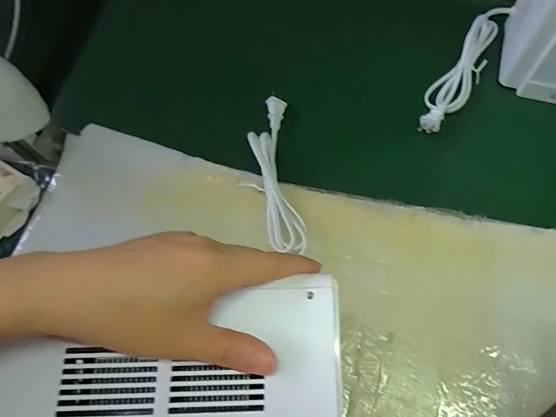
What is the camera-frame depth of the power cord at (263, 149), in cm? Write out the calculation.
Edge pixels: (268, 96), (293, 253)
Physical span parallel to the image plane ≈ 19.8 cm
Apparent span = √((293 - 268)² + (253 - 96)²) = 159 px
Focal length ≈ 410 px
Depth = focal length · physical span / apparent span = 410 · 19.8 / 159 = 51.1 cm
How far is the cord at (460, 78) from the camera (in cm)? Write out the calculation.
Edge pixels: (507, 7), (422, 131)
Physical span parallel to the image plane ≈ 22.0 cm
Apparent span = √((507 - 422)² + (131 - 7)²) = 150 px
Depth = focal length · physical span / apparent span = 410 · 22.0 / 150 = 60.1 cm
